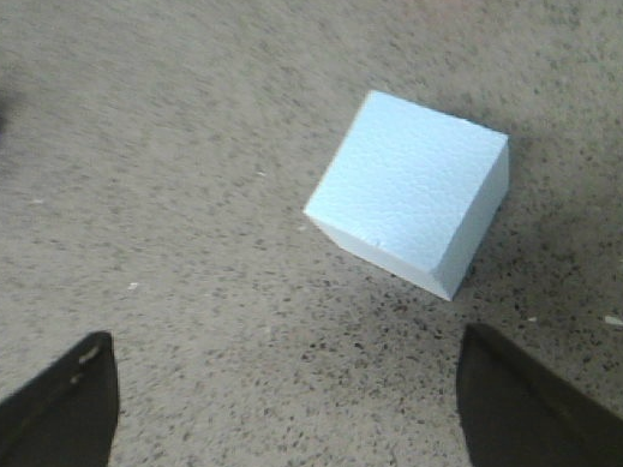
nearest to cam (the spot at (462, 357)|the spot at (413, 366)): the spot at (462, 357)
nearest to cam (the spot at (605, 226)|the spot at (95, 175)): the spot at (605, 226)
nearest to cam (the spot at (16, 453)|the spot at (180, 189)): the spot at (16, 453)
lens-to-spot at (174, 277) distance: 0.318 metres
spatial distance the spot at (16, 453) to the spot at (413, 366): 0.208 metres
